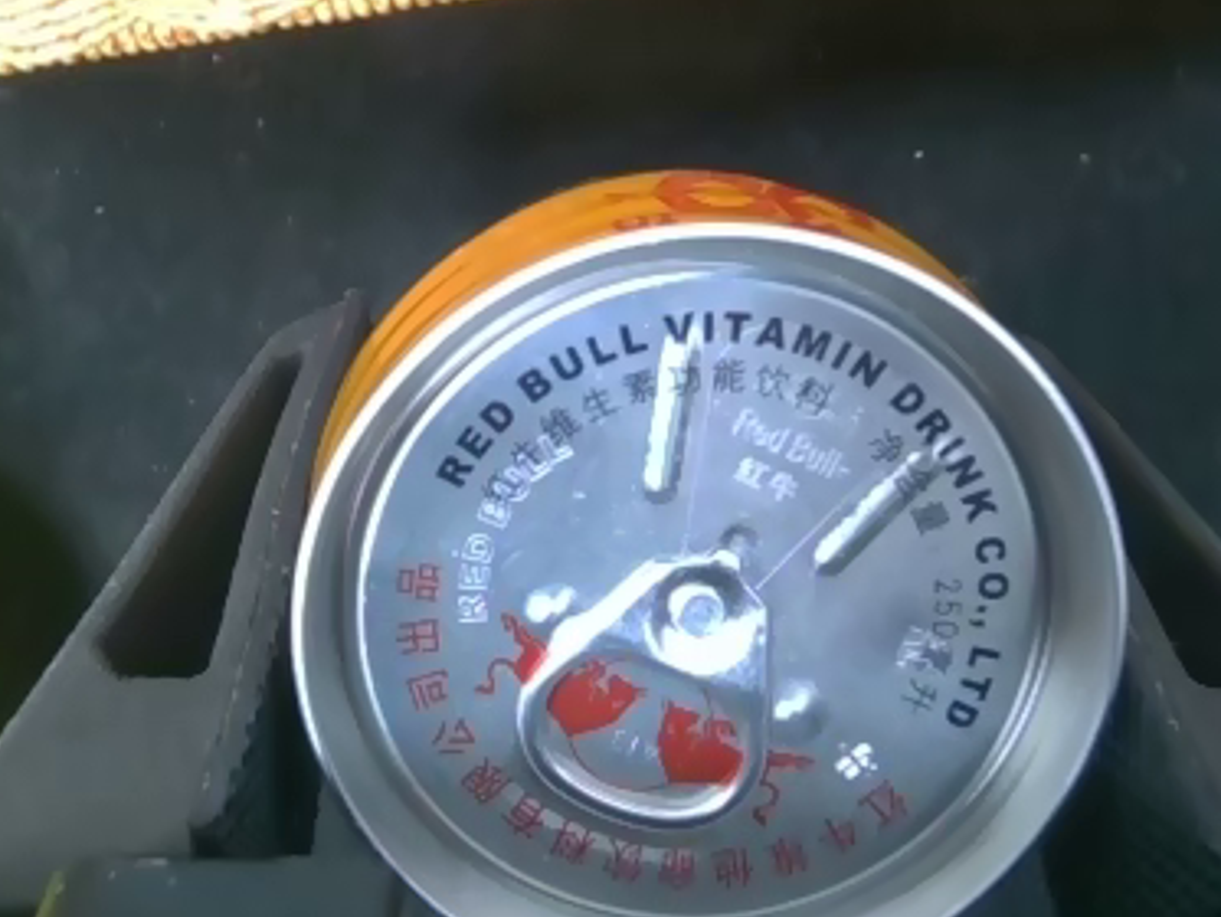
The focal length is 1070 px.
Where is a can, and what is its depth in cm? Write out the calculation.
Location: (705, 627)
Endpoints: (299, 566), (1124, 566)
Apparent span = 1124 - 299 = 825 px
Real span ≈ 6.7 cm
Depth = focal length × real span / apparent span = 1070 × 6.7 / 825 = 8.7 cm
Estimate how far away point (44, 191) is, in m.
0.148
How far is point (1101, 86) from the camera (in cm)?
14.7
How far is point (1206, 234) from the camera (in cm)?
15.2
